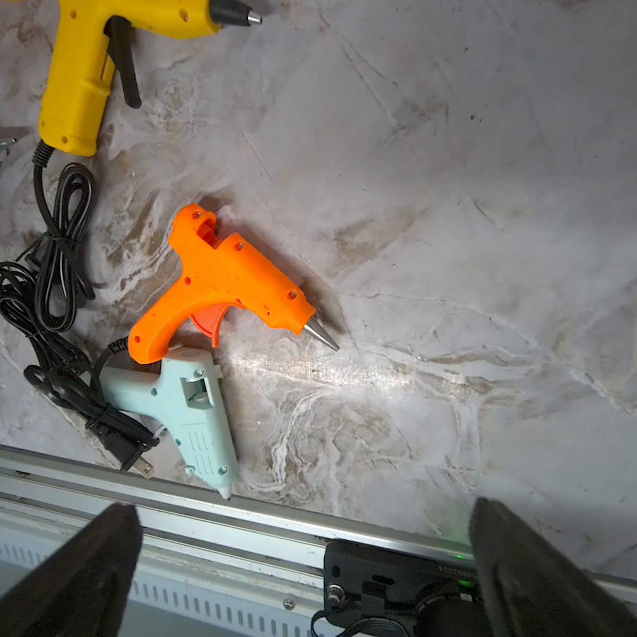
[request] If the orange gun at (227, 277) were exchanged with the yellow glue gun at (96, 23), would the orange gun at (227, 277) have to travel rightward in the camera's view?
A) yes
B) no
[reply] B) no
[request] In the camera image, which one lacks the other on its right side: the yellow glue gun at (96, 23) or the orange gun at (227, 277)?
A) the yellow glue gun
B) the orange gun
[reply] B) the orange gun
